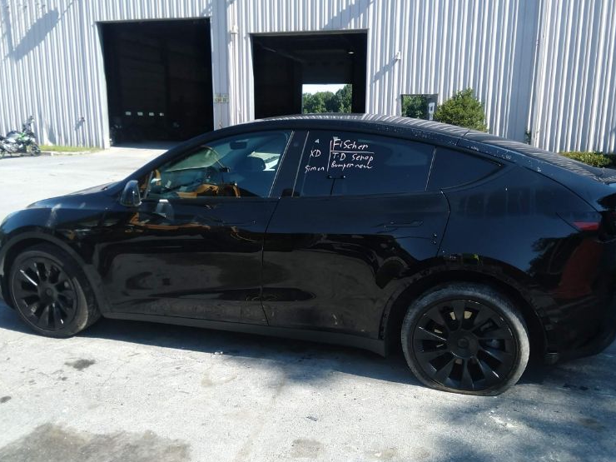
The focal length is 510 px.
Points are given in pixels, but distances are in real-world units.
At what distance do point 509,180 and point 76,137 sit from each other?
2060cm

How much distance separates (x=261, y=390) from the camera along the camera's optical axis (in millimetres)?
3285

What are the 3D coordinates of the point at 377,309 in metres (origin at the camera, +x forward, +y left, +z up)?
(3.23, -0.44, -0.49)

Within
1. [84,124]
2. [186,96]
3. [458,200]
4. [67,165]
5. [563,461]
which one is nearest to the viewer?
[563,461]

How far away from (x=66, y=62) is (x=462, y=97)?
14.9 m

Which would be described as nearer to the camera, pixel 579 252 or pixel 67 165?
pixel 579 252

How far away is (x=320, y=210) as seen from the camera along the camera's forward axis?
3.29 metres

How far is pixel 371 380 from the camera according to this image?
3.39 metres

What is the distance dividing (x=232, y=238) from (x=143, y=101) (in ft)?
88.1

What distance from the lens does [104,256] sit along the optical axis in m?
3.79

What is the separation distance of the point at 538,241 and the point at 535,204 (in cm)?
22

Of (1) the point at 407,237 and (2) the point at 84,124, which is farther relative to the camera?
(2) the point at 84,124

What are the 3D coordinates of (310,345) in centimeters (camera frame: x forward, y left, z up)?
(391, -2, -87)

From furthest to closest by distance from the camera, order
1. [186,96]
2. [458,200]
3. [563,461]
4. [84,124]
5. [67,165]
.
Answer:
[186,96], [84,124], [67,165], [458,200], [563,461]

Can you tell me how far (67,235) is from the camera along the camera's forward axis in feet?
12.6

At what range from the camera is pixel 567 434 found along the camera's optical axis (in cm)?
279

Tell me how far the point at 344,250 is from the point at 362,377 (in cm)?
89

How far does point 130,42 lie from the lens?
84.6 feet

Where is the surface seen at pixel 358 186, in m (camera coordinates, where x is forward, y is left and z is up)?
(3.28, -0.32, 0.29)

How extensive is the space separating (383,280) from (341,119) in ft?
3.77

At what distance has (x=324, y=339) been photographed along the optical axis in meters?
3.44

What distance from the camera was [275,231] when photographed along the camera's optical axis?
3.34 meters
